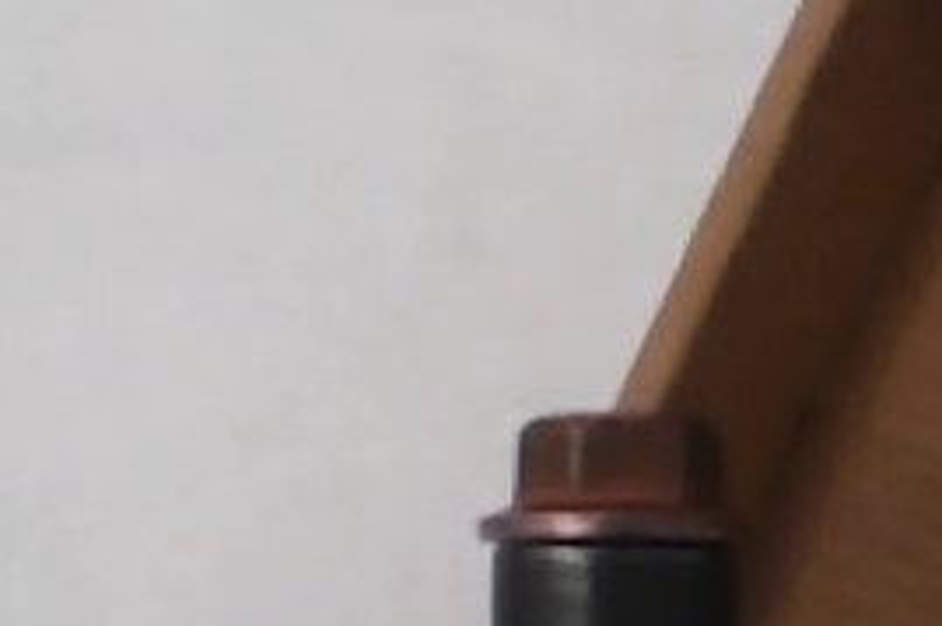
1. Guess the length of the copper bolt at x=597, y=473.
0.5 in or so.
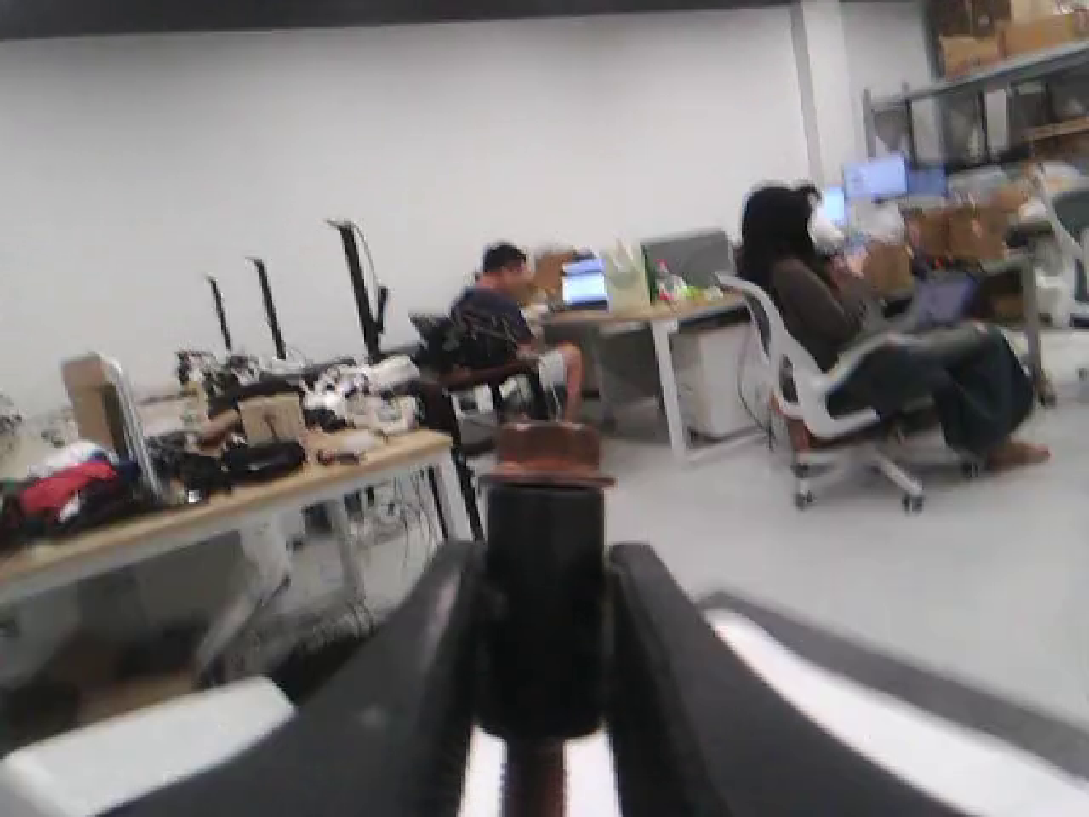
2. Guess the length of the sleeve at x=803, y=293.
13.7 in or so.
